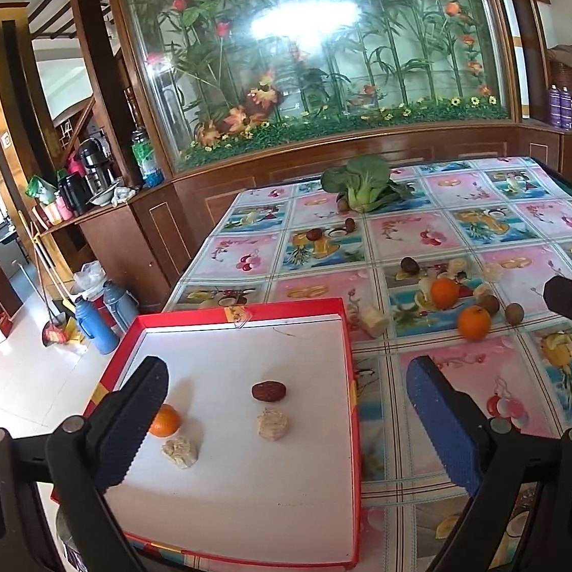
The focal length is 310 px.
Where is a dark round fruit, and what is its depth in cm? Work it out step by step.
Pixel: (268, 392)
Opposite edges: (251, 391), (286, 391)
Size in pixels = 286 - 251 = 35 px
Actual size: about 3.2 cm
Depth = focal length * actual size / size in pixels = 310 * 3.2 / 35 = 28.3 cm
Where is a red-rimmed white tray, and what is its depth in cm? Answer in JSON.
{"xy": [257, 502], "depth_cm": 18.9}
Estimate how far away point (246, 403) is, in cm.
27.2
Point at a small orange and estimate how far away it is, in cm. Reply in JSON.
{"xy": [166, 422], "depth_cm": 24.0}
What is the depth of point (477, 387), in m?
0.227
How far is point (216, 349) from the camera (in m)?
0.339
